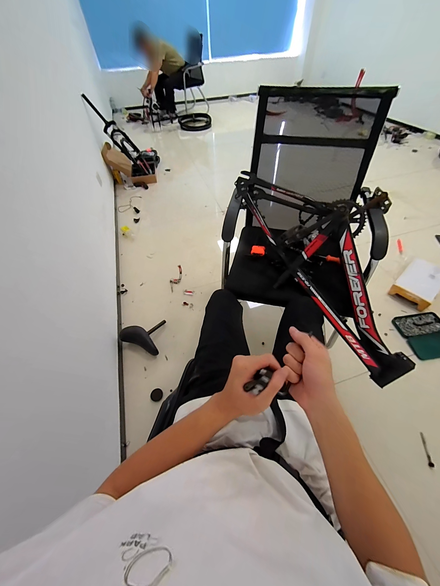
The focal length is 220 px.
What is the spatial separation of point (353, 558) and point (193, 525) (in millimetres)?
176

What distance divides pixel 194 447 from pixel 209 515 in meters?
0.09

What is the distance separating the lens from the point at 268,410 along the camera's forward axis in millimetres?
425

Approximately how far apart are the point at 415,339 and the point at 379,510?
1.17m

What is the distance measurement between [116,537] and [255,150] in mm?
1066

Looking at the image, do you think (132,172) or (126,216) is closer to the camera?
(126,216)

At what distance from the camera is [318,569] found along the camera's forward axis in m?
0.22

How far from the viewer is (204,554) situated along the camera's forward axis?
0.21 m

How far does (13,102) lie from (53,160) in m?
0.27

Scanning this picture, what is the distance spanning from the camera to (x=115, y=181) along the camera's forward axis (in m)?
2.26

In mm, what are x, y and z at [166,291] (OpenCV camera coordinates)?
(-343, -12, 1402)

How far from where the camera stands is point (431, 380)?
3.271ft

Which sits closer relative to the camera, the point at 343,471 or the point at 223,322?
the point at 343,471

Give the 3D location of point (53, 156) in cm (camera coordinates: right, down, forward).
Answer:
(-101.6, -83.7, 134.2)

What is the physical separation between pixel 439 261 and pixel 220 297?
1.59 metres

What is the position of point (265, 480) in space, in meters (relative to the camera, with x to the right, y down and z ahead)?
(0.068, 0.279, 0.326)

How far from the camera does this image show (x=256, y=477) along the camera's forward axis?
1.071 feet

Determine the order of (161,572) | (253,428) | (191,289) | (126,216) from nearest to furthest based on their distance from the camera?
(161,572)
(253,428)
(191,289)
(126,216)

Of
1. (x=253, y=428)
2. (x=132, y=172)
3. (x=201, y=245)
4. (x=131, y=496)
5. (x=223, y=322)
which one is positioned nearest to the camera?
(x=131, y=496)

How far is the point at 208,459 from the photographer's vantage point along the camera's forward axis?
33.1cm

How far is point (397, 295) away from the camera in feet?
4.18

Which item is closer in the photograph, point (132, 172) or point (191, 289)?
point (191, 289)

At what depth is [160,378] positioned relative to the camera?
3.511 feet
